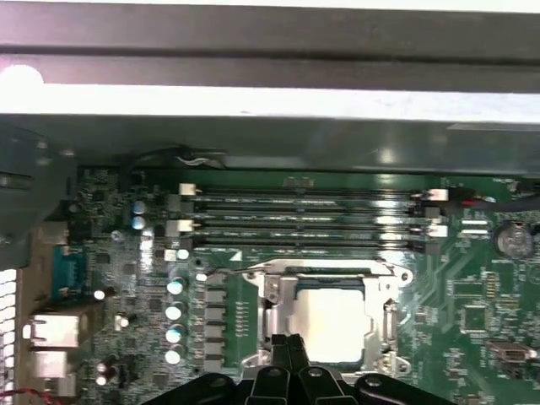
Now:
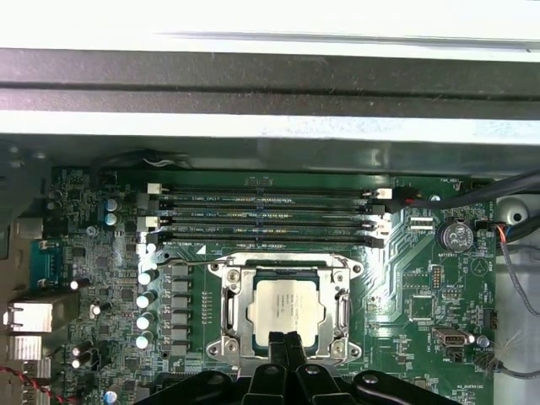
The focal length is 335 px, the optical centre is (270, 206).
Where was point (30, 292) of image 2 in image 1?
[52, 302]
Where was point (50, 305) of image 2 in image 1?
[75, 318]
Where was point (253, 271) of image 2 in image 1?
[293, 279]
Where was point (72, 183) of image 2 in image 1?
[96, 184]
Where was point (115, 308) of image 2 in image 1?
[142, 319]
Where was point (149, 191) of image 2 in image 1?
[182, 192]
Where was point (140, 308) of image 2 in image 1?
[169, 319]
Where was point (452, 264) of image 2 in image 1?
[508, 271]
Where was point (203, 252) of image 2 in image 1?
[238, 259]
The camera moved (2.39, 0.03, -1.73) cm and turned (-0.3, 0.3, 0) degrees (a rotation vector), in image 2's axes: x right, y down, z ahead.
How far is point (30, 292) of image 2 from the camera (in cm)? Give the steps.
Same point in image 1: (52, 302)
Lens distortion: small
With the camera's turn undone = (52, 302) rotated by (0.3, -0.3, 0) degrees = (50, 300)
Parallax in x = 50 - 30 = 20 px
Pixels from centre = 50 - 270 = -220 px
Depth = (focal length × move right - pixels from centre × move ahead) / parallax = (335 × 2.39 - (-220) × (-1.73)) / 20 = (800.65 - 380.6) / 20 = 420.05 / 20 = 21.0 cm
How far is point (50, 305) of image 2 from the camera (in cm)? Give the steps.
Same point in image 1: (75, 318)
Lens distortion: small
With the camera's turn undone = (75, 318) rotated by (0.3, -0.3, 0) degrees = (73, 316)
Parallax in x = 73 - 50 = 23 px
Pixels from centre = 73 - 270 = -197 px
Depth = (focal length × move right - pixels from centre × move ahead) / parallax = (335 × 2.39 - (-197) × (-1.73)) / 23 = (800.65 - 340.81) / 23 = 459.84 / 23 = 20.0 cm
